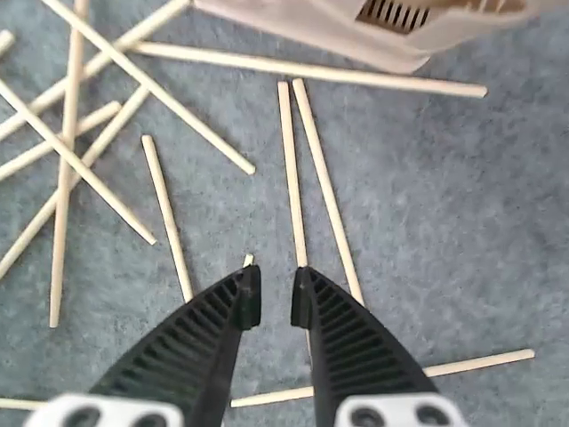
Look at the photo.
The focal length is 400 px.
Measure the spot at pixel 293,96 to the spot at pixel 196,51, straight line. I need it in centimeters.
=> 5.5 centimeters
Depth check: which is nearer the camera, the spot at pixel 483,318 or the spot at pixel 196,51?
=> The spot at pixel 196,51
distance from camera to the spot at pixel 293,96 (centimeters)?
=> 21.8 centimeters
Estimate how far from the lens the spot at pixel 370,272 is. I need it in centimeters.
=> 24.0 centimeters
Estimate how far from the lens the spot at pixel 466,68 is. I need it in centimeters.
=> 21.8 centimeters
